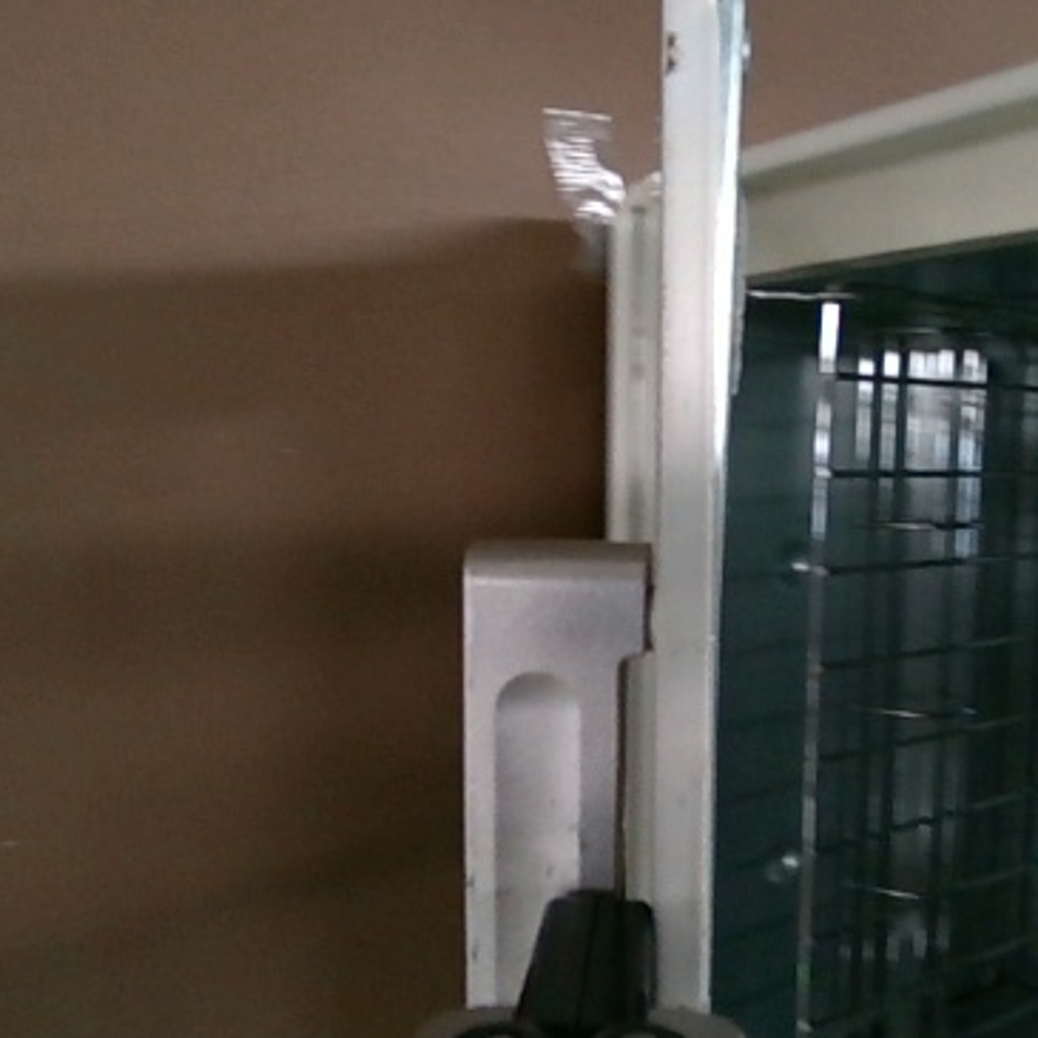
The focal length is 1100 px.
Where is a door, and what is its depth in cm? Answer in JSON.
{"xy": [686, 311], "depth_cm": 14.3}
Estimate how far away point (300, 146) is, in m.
0.276
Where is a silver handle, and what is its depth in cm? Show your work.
Location: (550, 740)
Endpoints: (464, 773), (618, 773)
Size in the image = 618 - 464 = 154 px
True size: about 2.4 cm
Depth = focal length * true size / size in the image = 1100 * 2.4 / 154 = 17.1 cm
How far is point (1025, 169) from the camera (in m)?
0.195
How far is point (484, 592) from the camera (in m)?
0.167
